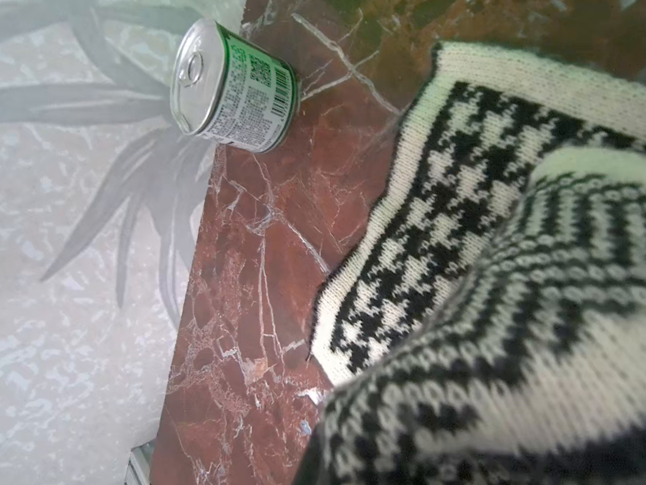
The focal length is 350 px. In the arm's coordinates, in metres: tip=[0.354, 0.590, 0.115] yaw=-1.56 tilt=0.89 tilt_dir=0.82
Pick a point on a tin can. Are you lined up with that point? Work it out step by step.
Tin can: at (233, 88)
Spot straight below the gripper: (486, 367)
Error right in the image ≈ -0.138 m
Error up in the image ≈ 0.155 m
Image right, in the arm's axes = (cos(yaw), sin(yaw)) = (cos(-1.56), sin(-1.56)) = (0.011, -1.000)
Image up, in the arm's axes = (-sin(yaw), cos(yaw)) = (1.000, 0.011)
Move = error right × image right + error up × image up = -0.138 × (0.011, -1.000) + 0.155 × (1.000, 0.011) = (0.153, 0.140) m
New position = tip + move = (0.354, 0.590) + (0.153, 0.140) = (0.507, 0.730) m
Length of the move = √(0.153² + 0.140²) = 0.207 m
Lined up (within 0.02 m)? 0.207 ≥ 0.02, so no
